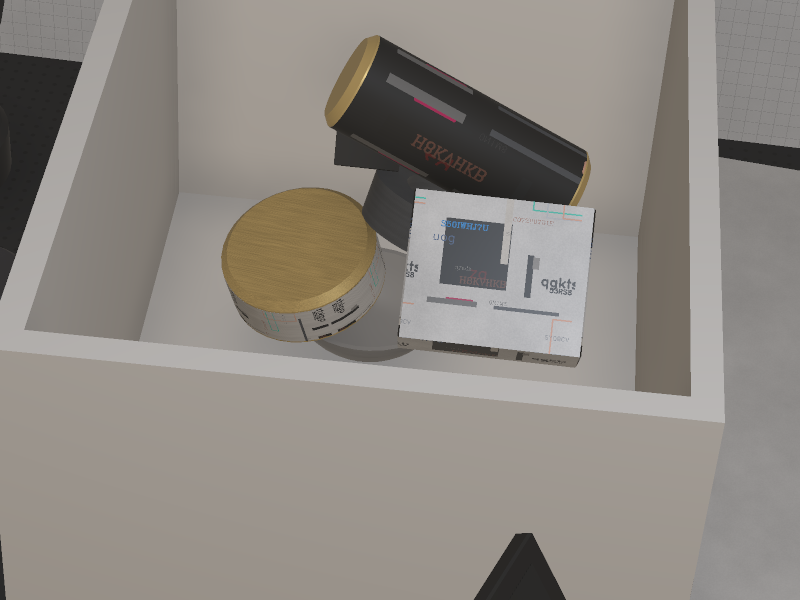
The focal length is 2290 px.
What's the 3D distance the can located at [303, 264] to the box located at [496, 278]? I get 12 centimeters.
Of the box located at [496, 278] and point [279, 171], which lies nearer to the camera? The nearer one is the box located at [496, 278].
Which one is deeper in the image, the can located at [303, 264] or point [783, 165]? Point [783, 165], I'd say.
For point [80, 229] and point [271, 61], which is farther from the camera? Point [271, 61], by depth.
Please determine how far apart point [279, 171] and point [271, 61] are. They're about 8 centimeters apart.
